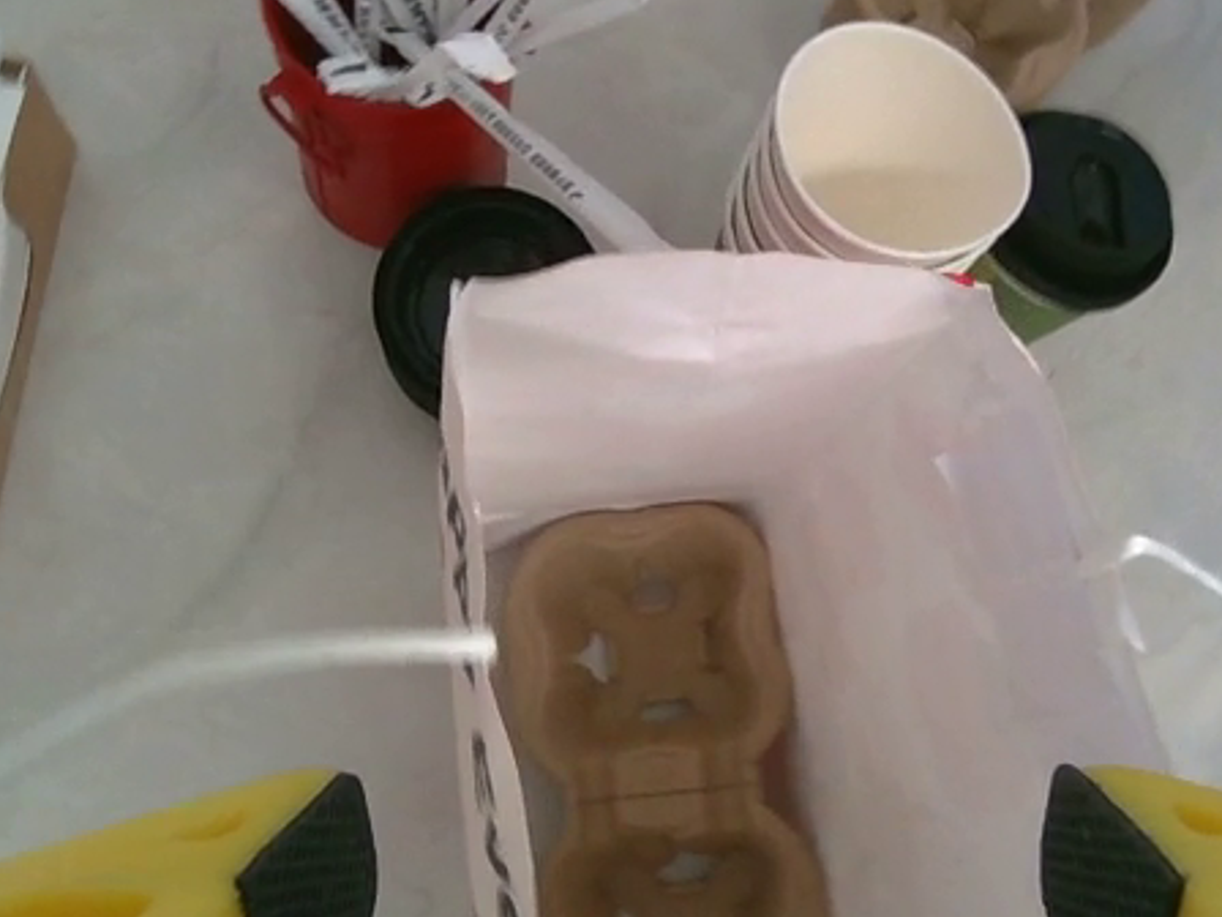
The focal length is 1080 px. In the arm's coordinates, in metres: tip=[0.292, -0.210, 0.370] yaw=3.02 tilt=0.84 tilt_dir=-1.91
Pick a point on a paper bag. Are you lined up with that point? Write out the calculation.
Paper bag: at (857, 408)
Where the gripper would land if it went straight down: (491, 821)
Error right in the picture ≈ 0.085 m
Error up in the picture ≈ 0.108 m
Picture right, in the arm's axes = (cos(yaw), sin(yaw)) = (cos(3.02), sin(3.02)) = (-0.993, 0.121)
Picture up, in the arm's axes = (-sin(yaw), cos(yaw)) = (-0.121, -0.993)
Move = error right * picture right + error up * picture up = 0.085 * (-0.993, 0.121) + 0.108 * (-0.121, -0.993) = (-0.097, -0.097) m
Goal = tip + move = (0.292, -0.210) + (-0.097, -0.097) = (0.195, -0.307) m
Distance to move = sqrt((-0.097)^2 + (-0.097)^2) = 0.137 m
Lined up (within 0.02 m)? 0.137 >= 0.02, so no
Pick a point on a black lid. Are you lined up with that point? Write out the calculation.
Black lid: at (475, 230)
Where the gripper would land if it went straight down: (491, 821)
Error right in the picture ≈ -0.022 m
Error up in the picture ≈ 0.223 m
Picture right, in the arm's axes = (cos(yaw), sin(yaw)) = (cos(3.02), sin(3.02)) = (-0.993, 0.121)
Picture up, in the arm's axes = (-sin(yaw), cos(yaw)) = (-0.121, -0.993)
Move = error right * picture right + error up * picture up = -0.022 * (-0.993, 0.121) + 0.223 * (-0.121, -0.993) = (-0.005, -0.224) m
Goal = tip + move = (0.292, -0.210) + (-0.005, -0.224) = (0.287, -0.434) m
Distance to move = sqrt((-0.005)^2 + (-0.224)^2) = 0.224 m
Lined up (within 0.02 m)? 0.224 >= 0.02, so no
